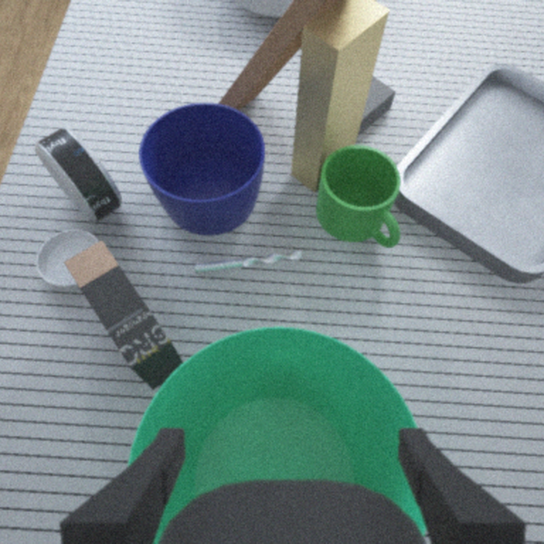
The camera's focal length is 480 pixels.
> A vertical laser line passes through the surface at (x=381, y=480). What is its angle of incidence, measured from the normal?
About 77 deg
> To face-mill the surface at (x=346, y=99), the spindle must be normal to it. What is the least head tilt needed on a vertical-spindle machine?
About 90 deg
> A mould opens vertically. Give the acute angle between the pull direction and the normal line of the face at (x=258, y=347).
About 85 deg
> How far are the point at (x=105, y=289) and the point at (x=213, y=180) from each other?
About 18.0 cm
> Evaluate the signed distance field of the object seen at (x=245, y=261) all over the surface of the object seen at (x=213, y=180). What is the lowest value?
About 3.0 cm
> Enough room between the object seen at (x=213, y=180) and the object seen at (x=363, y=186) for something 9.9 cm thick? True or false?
False
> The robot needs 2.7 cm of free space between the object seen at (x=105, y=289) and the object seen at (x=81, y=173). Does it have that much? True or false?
True
